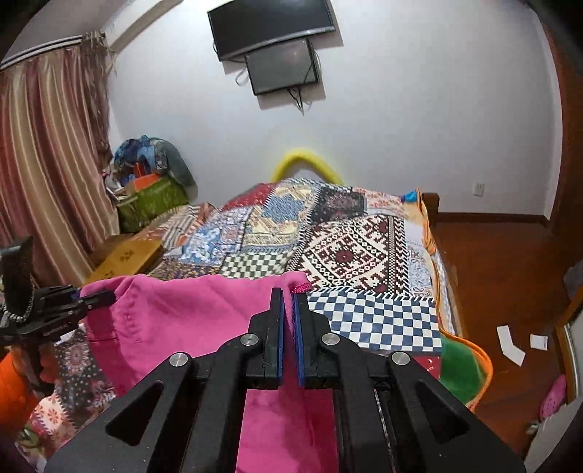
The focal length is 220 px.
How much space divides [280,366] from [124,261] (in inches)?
38.06

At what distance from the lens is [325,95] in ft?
3.583

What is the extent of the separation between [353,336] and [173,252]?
62.2 cm

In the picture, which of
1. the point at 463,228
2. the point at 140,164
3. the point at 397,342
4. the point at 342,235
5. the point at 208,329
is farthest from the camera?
the point at 140,164

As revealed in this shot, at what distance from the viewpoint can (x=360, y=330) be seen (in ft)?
0.925

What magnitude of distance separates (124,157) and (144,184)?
34.9 cm

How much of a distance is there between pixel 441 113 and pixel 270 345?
1487mm

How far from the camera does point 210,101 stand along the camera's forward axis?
1.267 metres

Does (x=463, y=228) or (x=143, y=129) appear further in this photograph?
(x=143, y=129)

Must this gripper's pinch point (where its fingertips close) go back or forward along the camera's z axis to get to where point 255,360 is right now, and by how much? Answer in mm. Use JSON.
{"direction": "back", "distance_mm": 57}

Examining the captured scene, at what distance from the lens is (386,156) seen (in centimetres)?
121.5

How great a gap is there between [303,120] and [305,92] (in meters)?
0.179

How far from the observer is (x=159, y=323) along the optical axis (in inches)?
7.43

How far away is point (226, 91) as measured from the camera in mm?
1202

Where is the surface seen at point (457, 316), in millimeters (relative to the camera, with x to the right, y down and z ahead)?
(316, 137, 306)

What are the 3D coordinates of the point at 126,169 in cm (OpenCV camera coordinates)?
(-125.7, -57.6, 139.8)

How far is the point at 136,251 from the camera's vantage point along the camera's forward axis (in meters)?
0.818

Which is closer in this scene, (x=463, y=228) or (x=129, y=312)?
(x=129, y=312)

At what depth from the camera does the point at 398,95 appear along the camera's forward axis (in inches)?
37.86

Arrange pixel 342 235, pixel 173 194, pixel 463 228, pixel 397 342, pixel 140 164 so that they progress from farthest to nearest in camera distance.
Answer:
pixel 173 194
pixel 140 164
pixel 463 228
pixel 342 235
pixel 397 342

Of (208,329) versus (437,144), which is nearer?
(208,329)

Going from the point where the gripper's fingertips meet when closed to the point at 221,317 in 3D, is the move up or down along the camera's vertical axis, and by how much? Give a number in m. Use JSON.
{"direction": "down", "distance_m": 0.024}

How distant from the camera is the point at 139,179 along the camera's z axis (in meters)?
1.343

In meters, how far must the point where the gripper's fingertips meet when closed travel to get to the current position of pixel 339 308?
0.216

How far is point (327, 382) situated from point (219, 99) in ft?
5.288

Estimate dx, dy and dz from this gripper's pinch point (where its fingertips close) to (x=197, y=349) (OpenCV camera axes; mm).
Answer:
(-75, 55, 36)

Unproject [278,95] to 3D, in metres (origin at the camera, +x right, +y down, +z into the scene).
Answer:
(-0.041, -0.885, 1.159)
